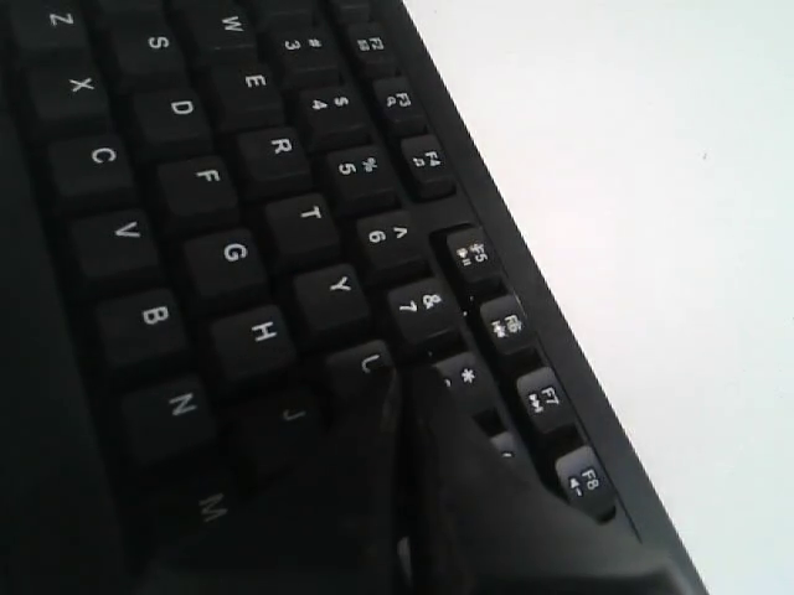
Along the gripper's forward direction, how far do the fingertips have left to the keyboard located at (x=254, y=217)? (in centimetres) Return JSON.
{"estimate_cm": 3.4}

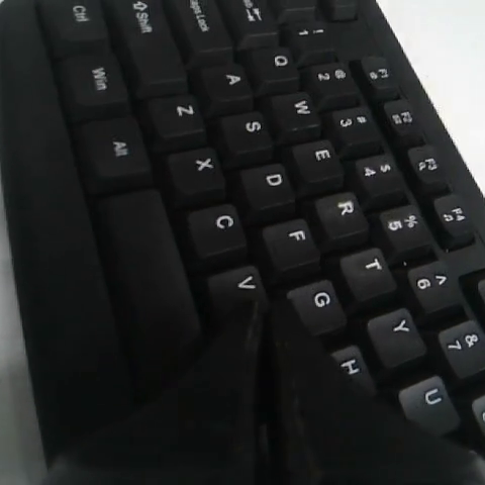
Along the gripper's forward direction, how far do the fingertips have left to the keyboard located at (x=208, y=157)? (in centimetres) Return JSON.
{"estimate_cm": 4.3}

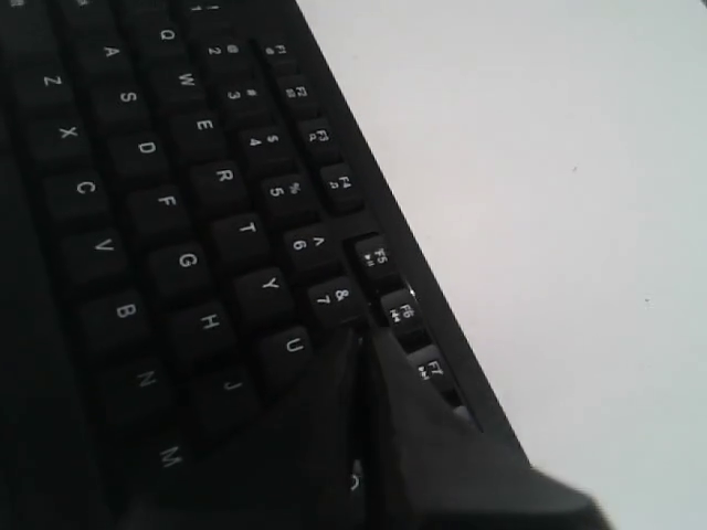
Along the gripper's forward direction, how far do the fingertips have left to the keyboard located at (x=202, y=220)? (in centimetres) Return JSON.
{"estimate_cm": 5.3}

